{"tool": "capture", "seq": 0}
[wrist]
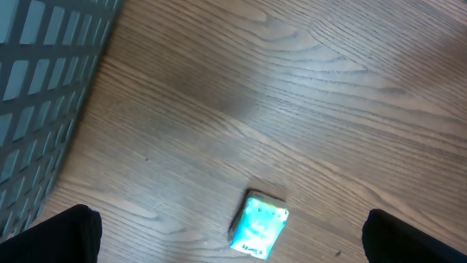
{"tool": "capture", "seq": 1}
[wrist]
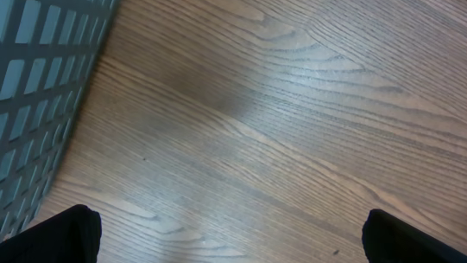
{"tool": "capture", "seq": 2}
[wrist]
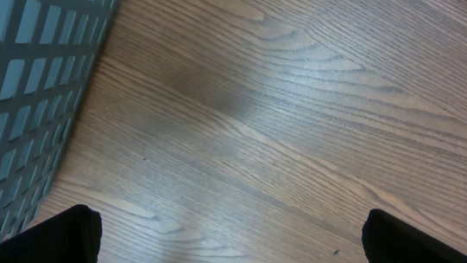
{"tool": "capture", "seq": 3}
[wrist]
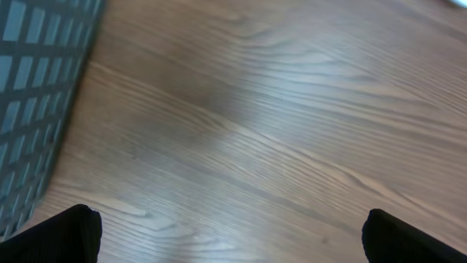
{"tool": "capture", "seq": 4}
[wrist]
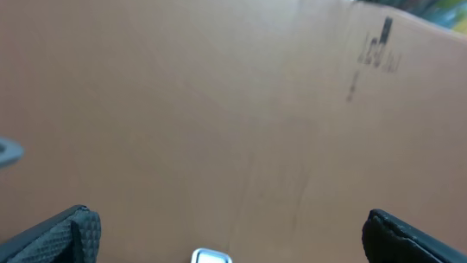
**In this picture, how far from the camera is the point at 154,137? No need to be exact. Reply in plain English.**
The depth is 0.64 m.

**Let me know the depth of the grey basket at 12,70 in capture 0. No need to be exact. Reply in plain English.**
Approximately 0.16 m.

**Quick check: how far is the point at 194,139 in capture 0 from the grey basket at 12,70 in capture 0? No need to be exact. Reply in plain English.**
Around 0.21 m, point to point.

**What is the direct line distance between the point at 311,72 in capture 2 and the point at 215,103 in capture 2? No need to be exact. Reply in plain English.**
Approximately 0.12 m.

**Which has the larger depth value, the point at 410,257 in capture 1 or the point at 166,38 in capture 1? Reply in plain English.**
The point at 166,38 in capture 1 is the more distant one.

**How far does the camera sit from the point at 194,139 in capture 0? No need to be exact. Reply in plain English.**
Approximately 0.34 m.

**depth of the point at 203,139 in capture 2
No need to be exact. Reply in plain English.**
Roughly 0.34 m from the viewpoint.

